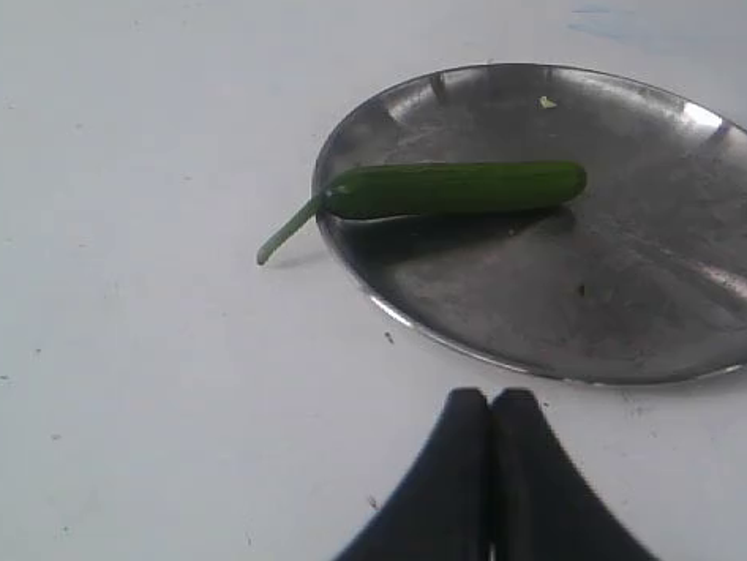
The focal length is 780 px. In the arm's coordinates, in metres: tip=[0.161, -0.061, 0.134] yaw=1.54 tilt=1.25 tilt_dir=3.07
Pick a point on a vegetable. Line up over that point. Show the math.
Vegetable: pixel (452, 190)
Spot straight below the gripper: below the image
Offset right in the image ≈ -0.002 m
Offset up in the image ≈ 0.211 m
Image right, in the arm's axes = (cos(yaw), sin(yaw)) = (cos(1.54), sin(1.54)) = (0.031, 1.000)
Image up, in the arm's axes = (-sin(yaw), cos(yaw)) = (-1.000, 0.031)
Move = offset right × image right + offset up × image up = -0.002 × (0.031, 1.000) + 0.211 × (-1.000, 0.031) = (-0.211, 0.005) m
Target = tip + move = (0.161, -0.061) + (-0.211, 0.005) = (-0.050, -0.056) m
Distance to move = √((-0.211)² + 0.005²) = 0.211 m
Already lined up (within 0.02 m)? 0.211 ≥ 0.02, so no
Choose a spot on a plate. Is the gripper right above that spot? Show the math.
Plate: pixel (673, 289)
Spot straight below the gripper: below the image
Offset right in the image ≈ 0.099 m
Offset up in the image ≈ 0.179 m
Image right, in the arm's axes = (cos(yaw), sin(yaw)) = (cos(1.54), sin(1.54)) = (0.031, 1.000)
Image up, in the arm's axes = (-sin(yaw), cos(yaw)) = (-1.000, 0.031)
Move = offset right × image right + offset up × image up = 0.099 × (0.031, 1.000) + 0.179 × (-1.000, 0.031) = (-0.176, 0.105) m
Target = tip + move = (0.161, -0.061) + (-0.176, 0.105) = (-0.015, 0.044) m
Distance to move = √((-0.176)² + 0.105²) = 0.205 m
Lined up (within 0.02 m)? 0.205 ≥ 0.02, so no
